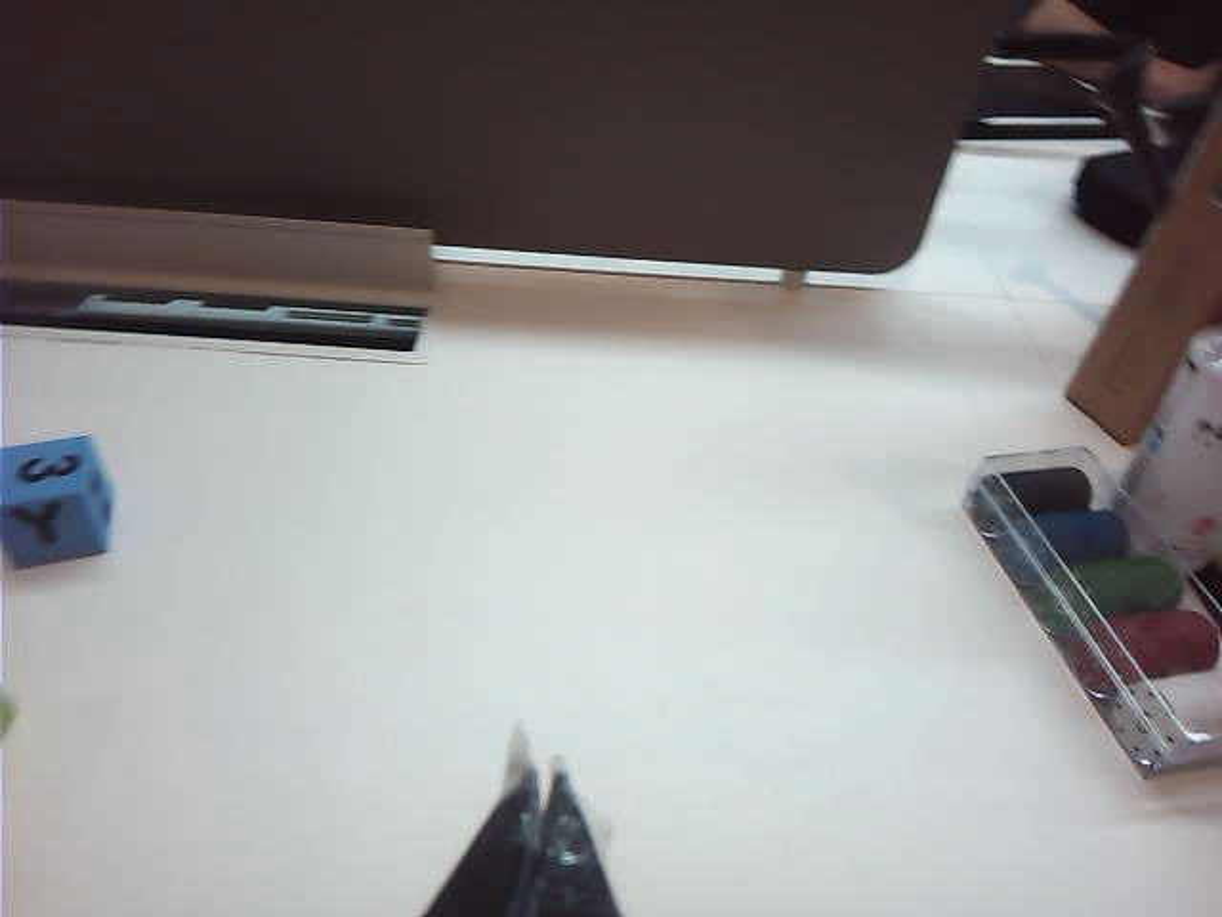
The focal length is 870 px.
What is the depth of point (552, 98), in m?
0.666
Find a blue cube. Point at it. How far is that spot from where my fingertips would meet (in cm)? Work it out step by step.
Where the fingertips would meet: pixel (541, 793), depth: about 9.6 cm
Blue cube: pixel (56, 503), depth: about 48.2 cm
Forward = object depth - fingertip depth = 48.2 - 9.6 = 38.6 cm
Right of the fingertips: about -30.4 cm
Down from the fingertips: about -1.1 cm
Distance = sqrt(forward^2 + right^2 + down^2) = sqrt(38.6^2 + (-30.4)^2 + (-1.1)^2) = 49.1 cm
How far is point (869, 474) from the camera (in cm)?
61.3
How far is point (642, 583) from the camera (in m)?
0.525
